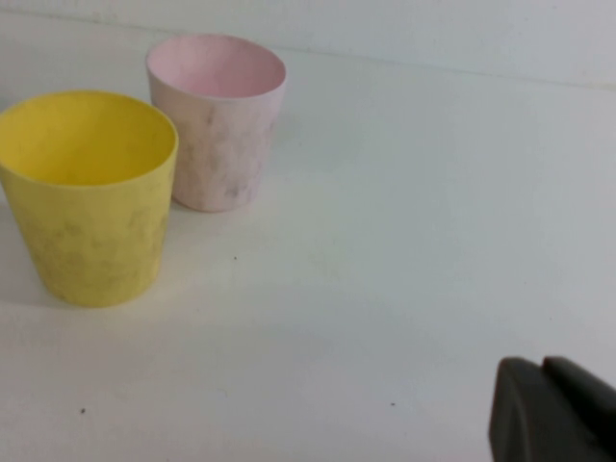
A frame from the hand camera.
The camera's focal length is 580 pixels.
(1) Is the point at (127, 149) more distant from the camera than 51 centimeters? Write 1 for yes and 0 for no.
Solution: 0
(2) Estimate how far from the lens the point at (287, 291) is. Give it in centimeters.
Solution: 32 centimeters
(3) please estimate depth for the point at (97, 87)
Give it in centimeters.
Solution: 45 centimeters
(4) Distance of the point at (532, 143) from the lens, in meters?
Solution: 0.49 meters
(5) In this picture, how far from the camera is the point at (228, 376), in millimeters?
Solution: 275 millimeters
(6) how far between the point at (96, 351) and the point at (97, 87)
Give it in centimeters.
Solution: 25 centimeters
